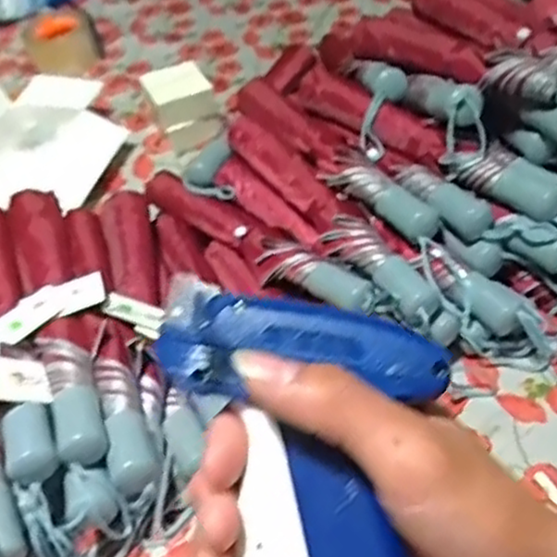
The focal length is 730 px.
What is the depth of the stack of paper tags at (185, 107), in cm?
97.4
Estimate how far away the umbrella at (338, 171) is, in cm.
79.2
